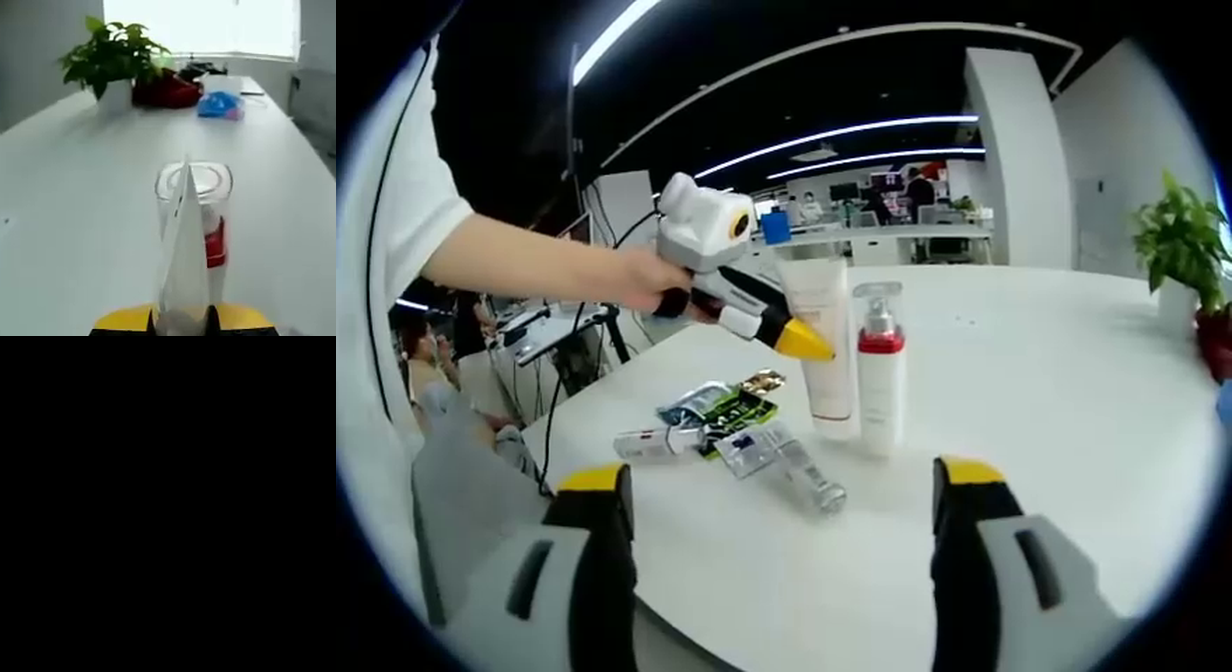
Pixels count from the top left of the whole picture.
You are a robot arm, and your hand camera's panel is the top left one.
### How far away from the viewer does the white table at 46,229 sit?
34.6cm

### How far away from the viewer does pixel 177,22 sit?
191.7cm

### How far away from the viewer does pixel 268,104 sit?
91.4cm

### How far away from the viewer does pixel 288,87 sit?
195.0cm

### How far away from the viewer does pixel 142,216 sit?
36.0cm

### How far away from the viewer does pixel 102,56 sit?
76.2cm

